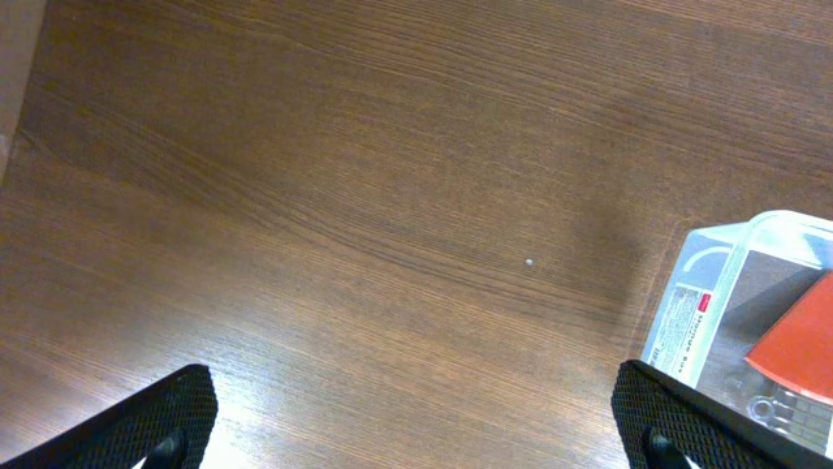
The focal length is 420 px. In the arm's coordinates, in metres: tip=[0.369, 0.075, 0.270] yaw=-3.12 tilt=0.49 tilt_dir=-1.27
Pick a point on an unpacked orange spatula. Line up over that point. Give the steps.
Unpacked orange spatula: pixel (790, 356)
Where the gripper would land: (463, 278)
Error right in the picture ≈ 0.245 m
Error up in the picture ≈ -0.050 m
Picture right, in the arm's axes = (cos(yaw), sin(yaw)) = (cos(-3.12), sin(-3.12)) = (-1.000, -0.022)
Picture up, in the arm's axes = (-sin(yaw), cos(yaw)) = (0.022, -1.000)
Move = error right × picture right + error up × picture up = 0.245 × (-1.000, -0.022) + (-0.050) × (0.022, -1.000) = (-0.246, 0.045) m
New position = tip + move = (0.369, 0.075) + (-0.246, 0.045) = (0.123, 0.120) m
Distance to move = √((-0.246)² + 0.045²) = 0.250 m
Already lined up (within 0.02 m)? 0.250 ≥ 0.02, so no
